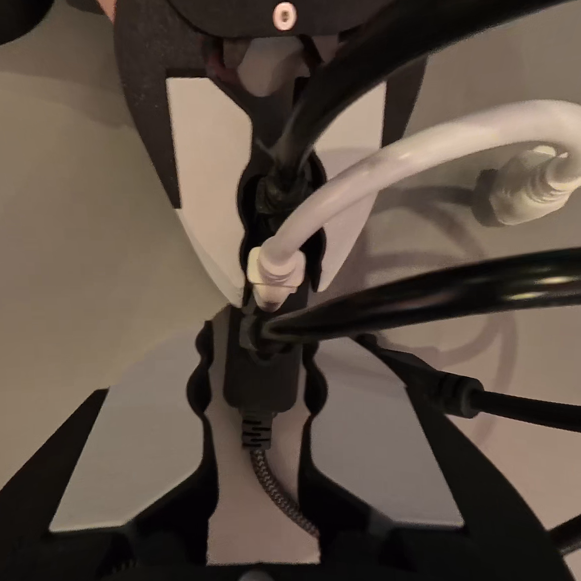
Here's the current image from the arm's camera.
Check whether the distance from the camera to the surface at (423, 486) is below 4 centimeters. No
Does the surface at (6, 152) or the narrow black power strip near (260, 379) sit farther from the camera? surface at (6, 152)
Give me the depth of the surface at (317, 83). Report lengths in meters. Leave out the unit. 0.082
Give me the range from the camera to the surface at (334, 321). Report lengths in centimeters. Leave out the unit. 7.6
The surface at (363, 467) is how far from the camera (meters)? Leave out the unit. 0.070
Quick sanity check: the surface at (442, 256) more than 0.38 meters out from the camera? No
